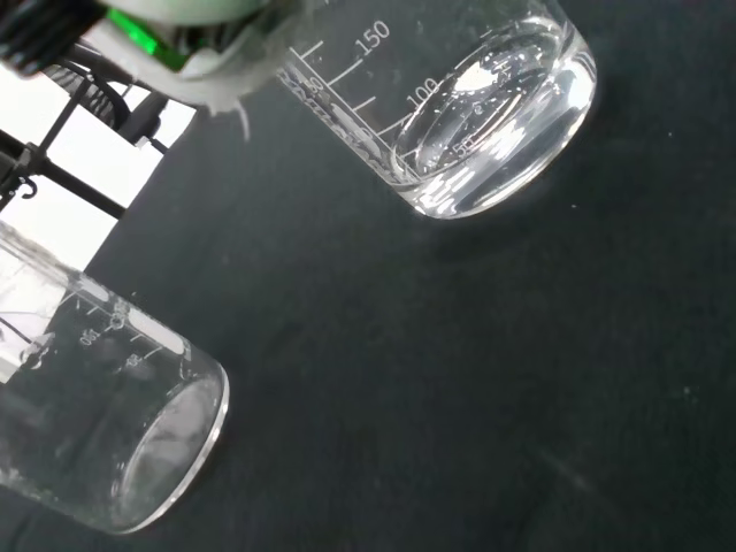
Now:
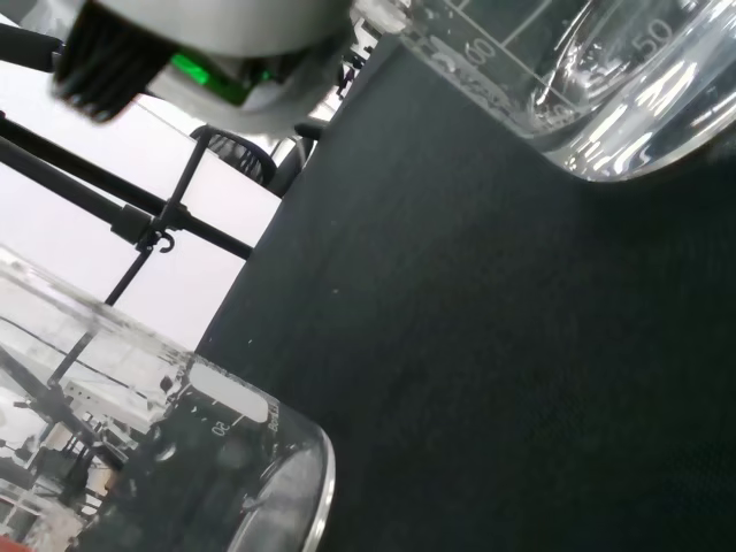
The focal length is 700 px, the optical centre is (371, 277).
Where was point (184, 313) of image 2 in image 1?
hidden
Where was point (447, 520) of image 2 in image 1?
[313, 417]
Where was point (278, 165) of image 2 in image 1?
[132, 109]
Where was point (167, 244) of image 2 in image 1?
[29, 190]
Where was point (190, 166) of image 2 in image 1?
[62, 117]
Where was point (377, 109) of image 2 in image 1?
[262, 101]
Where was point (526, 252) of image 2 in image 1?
[377, 252]
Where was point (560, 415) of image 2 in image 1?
[387, 355]
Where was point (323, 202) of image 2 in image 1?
[207, 178]
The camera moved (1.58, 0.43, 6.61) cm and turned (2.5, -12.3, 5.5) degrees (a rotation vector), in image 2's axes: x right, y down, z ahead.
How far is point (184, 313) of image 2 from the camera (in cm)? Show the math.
Match in image 1: hidden, so can't triangulate
Depth by eye ≈ 187.4 cm
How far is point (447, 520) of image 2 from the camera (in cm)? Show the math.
Match in image 1: (313, 417)
Lens distortion: small
Without the rotation = (313, 417) rotated by (-2.5, 12.3, -5.5) degrees = (479, 448)
Parallax in y = 448 - 520 = -72 px
Pixels from centre = 448 - 277 = 171 px
Depth = (focal length · move down - pixels from centre · move ahead) / parallax = (700 · 0.43 - 171 · 6.61) / (-72) = (301 - 1130.31) / (-72) = -829.31 / (-72) = 11.5 cm
